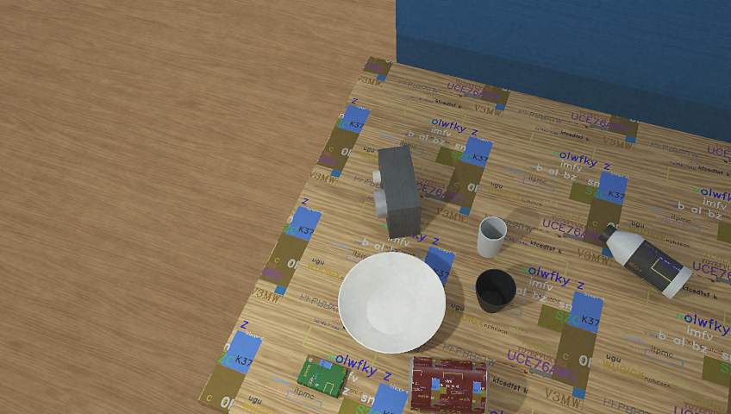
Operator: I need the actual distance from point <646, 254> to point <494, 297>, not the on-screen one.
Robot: 0.24 m
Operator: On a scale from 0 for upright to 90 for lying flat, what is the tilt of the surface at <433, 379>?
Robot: 86 deg
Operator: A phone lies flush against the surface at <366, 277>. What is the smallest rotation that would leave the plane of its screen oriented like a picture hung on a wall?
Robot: 47 deg
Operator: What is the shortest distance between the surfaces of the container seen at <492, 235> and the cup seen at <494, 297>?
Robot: 0.04 m
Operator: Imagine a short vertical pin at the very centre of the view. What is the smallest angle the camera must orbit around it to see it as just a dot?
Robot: 30 deg
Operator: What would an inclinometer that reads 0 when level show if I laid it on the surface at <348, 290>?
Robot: 46 deg
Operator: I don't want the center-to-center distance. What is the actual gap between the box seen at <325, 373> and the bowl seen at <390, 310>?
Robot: 0.05 m
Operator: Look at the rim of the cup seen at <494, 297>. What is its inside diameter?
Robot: 0.06 m
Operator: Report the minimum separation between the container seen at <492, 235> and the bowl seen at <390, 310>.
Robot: 0.09 m
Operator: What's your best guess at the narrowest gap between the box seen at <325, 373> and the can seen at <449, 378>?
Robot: 0.09 m
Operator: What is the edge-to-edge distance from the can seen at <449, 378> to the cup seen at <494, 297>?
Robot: 0.08 m
